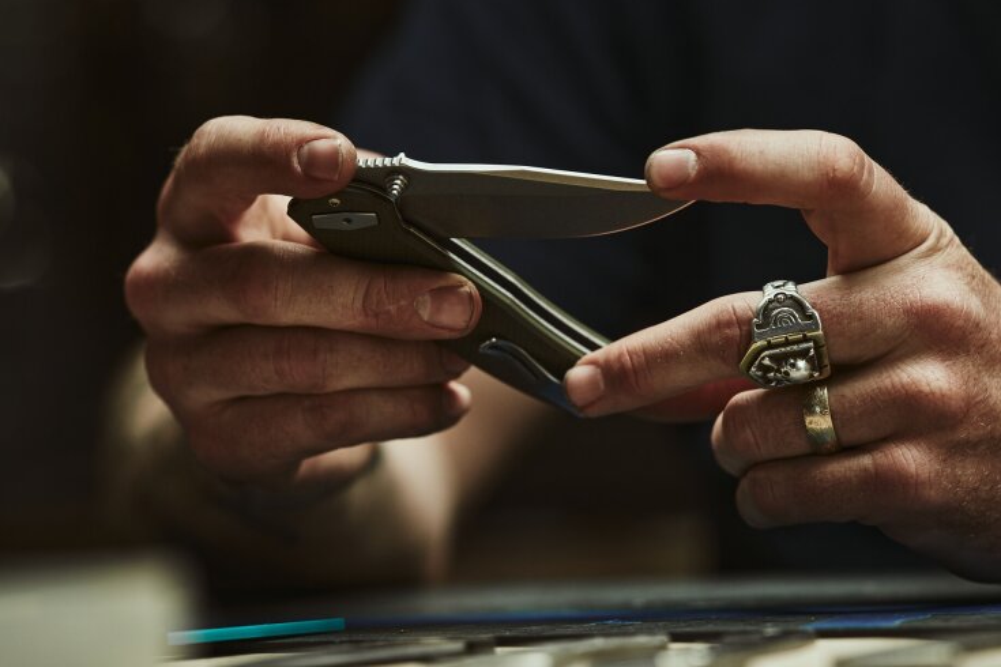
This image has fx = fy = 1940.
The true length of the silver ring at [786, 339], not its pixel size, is 0.03 m.
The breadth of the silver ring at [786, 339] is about 0.02 m.
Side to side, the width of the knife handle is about 0.03 m.
